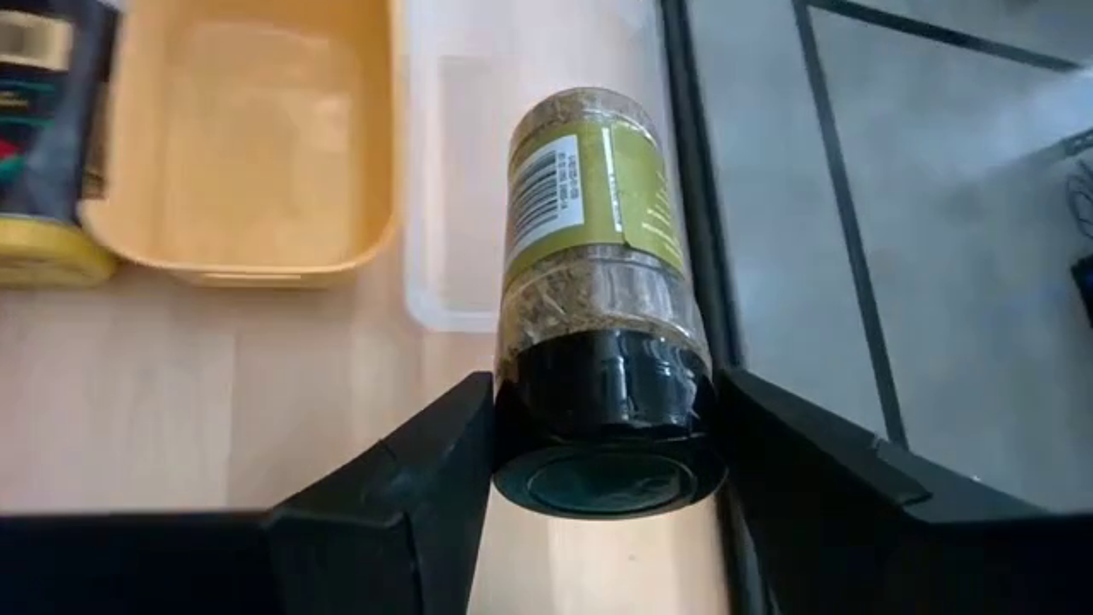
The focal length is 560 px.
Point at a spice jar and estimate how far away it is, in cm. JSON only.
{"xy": [605, 390], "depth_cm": 8.8}
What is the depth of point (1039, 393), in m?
1.922
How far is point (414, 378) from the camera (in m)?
0.265
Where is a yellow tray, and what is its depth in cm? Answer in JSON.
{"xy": [248, 204], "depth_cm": 25.3}
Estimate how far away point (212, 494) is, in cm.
22.5
